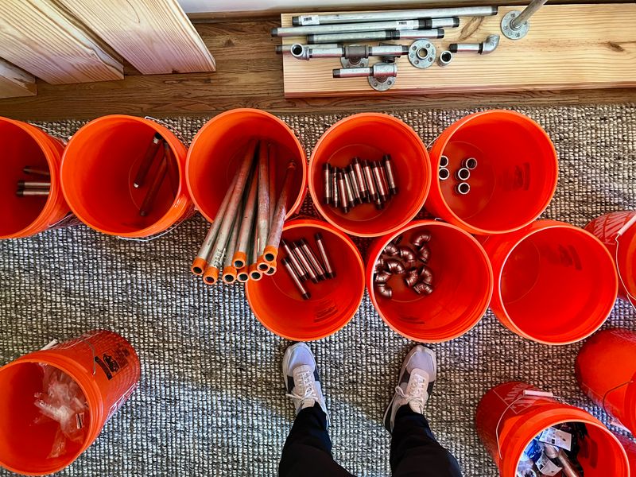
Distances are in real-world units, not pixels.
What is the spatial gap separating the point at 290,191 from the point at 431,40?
0.67 meters

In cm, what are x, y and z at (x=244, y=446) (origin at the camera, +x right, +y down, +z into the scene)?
(-25, 72, 142)

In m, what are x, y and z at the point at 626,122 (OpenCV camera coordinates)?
(1.03, -0.39, 1.37)

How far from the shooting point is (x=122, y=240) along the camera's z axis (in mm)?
1398

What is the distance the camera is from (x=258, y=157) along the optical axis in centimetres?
120

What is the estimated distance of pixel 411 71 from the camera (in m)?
1.32

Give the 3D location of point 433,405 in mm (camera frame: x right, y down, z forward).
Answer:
(394, 570, 1400)

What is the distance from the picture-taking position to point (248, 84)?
1411mm

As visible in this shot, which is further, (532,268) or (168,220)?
(532,268)

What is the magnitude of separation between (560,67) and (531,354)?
947mm

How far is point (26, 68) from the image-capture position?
131cm

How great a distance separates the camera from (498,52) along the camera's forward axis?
1312 mm

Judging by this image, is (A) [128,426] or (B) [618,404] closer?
(B) [618,404]

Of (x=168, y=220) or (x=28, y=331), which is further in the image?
(x=28, y=331)

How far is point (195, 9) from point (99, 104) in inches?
18.2

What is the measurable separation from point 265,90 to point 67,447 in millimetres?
1272

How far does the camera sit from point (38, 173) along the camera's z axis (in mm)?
1272

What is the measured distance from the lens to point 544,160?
111cm

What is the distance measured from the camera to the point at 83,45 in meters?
1.19

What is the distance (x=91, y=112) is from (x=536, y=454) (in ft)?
5.95

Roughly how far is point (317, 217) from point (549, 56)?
35.5 inches
